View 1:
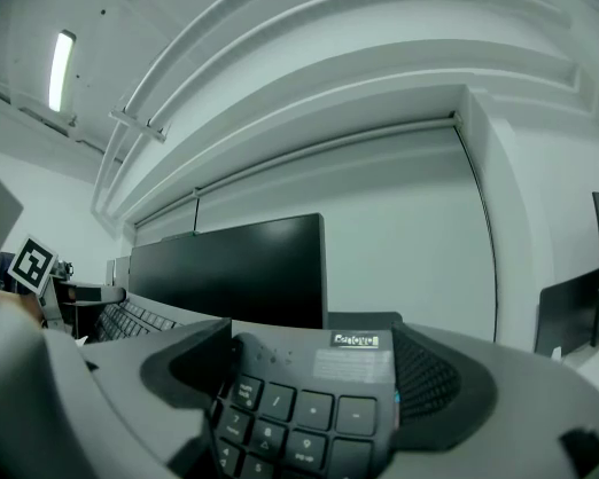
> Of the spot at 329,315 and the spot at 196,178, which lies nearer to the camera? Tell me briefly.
The spot at 329,315 is nearer.
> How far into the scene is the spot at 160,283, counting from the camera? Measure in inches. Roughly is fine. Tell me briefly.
I'd estimate 12 inches.
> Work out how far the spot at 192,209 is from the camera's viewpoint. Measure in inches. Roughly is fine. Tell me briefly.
55 inches.
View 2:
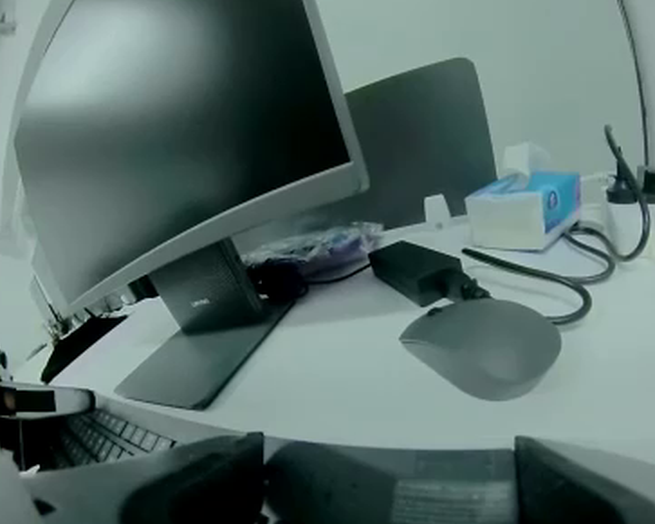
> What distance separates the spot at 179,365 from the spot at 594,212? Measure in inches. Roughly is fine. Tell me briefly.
About 23 inches.
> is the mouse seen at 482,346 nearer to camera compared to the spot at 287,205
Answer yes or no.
yes
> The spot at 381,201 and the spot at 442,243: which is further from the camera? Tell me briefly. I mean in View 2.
Probably the spot at 381,201.
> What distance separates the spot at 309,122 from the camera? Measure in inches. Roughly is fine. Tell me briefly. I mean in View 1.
About 29 inches from the camera.
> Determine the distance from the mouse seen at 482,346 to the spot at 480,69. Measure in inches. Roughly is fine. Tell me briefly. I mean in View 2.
Estimated: 22 inches.
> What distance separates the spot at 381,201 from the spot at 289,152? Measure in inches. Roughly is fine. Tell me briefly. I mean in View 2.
Around 13 inches.
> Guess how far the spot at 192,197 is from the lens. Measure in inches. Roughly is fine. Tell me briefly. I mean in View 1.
About 54 inches from the camera.
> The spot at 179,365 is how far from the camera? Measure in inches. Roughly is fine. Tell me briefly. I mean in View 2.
It's 12 inches away.
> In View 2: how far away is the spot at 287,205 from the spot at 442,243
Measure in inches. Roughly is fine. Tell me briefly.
Just about 11 inches.
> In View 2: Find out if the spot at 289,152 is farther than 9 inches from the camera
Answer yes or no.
no
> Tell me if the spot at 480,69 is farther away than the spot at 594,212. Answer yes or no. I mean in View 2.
yes
